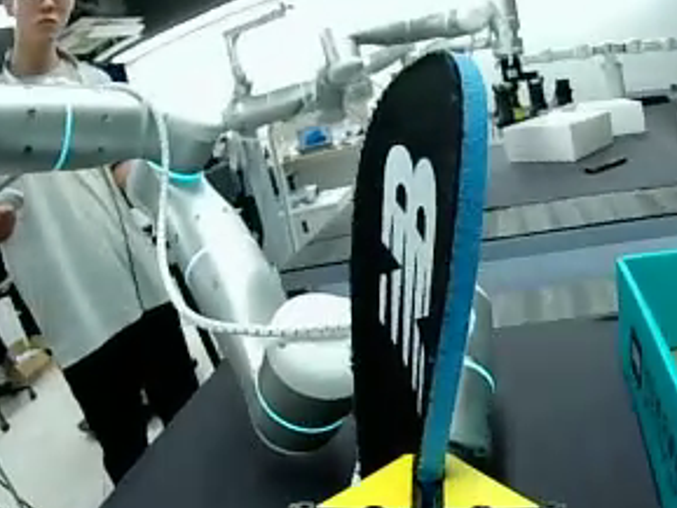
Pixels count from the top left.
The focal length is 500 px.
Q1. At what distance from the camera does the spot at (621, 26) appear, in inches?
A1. ~142.1 in

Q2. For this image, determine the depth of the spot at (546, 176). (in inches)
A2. ~58.8 in

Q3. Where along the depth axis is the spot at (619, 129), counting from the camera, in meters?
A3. ~1.907 m

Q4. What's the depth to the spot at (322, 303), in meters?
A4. ~0.431 m

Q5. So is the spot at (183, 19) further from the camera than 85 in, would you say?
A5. Yep

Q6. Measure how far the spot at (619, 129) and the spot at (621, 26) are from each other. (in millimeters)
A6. ~2622 mm

